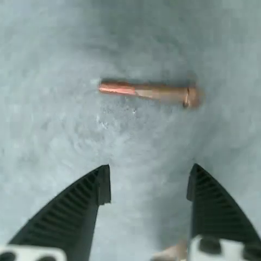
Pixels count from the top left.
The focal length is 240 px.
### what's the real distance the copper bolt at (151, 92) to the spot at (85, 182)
It's about 100 mm.

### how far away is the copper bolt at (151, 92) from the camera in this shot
Estimated at 190 mm.

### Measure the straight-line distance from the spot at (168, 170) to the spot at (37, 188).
119 mm or so.

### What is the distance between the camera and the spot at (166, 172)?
Close to 218 mm.

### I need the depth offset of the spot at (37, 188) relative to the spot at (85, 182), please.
Roughly 106 mm.

